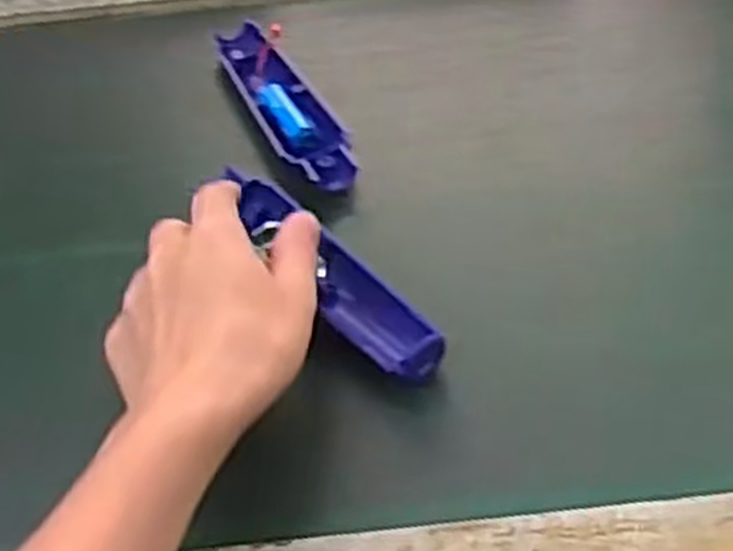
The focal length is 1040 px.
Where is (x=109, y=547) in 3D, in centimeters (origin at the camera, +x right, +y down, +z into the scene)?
(-7.9, 8.4, 33.7)

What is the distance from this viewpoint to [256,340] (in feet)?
1.359

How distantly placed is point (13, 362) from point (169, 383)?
344 millimetres

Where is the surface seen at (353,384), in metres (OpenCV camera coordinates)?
(-0.006, 0.052, 0.505)

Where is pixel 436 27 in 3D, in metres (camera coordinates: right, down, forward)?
(0.047, -0.167, 0.688)

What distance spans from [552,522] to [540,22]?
380 millimetres

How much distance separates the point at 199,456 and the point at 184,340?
55mm

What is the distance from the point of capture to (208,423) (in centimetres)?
38.3

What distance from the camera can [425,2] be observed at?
0.694 meters

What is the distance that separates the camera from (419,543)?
1.387 ft

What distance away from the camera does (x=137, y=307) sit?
448mm

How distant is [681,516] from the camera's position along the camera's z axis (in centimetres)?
41.8

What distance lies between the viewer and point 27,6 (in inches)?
28.38

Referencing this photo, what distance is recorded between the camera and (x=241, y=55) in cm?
64.7

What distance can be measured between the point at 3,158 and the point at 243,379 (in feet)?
1.260

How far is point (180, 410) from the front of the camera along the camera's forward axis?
1.250 feet
